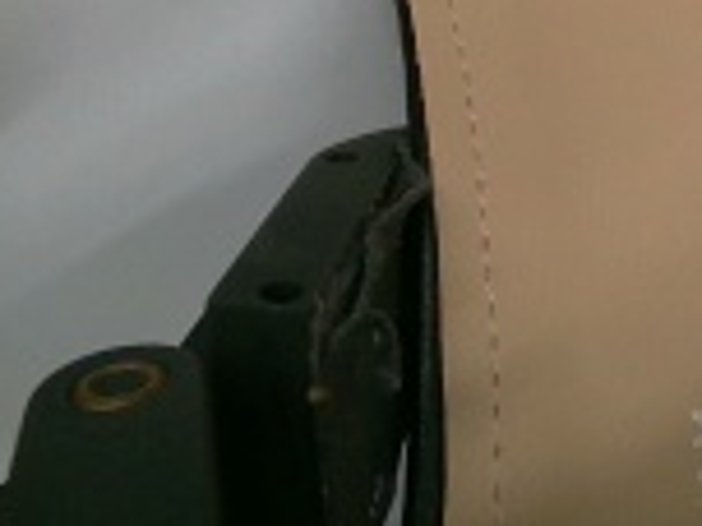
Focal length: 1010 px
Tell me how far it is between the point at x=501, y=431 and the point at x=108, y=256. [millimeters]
Estimated: 69 mm.
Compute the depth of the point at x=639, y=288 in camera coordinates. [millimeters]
Its depth is about 79 mm.
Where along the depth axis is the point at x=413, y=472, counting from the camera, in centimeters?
Roughly 8 cm from the viewpoint.
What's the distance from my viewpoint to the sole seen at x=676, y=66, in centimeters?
It's about 8 cm away.
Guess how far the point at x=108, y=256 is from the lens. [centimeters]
The depth is 13 cm.
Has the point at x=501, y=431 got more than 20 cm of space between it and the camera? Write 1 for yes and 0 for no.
0
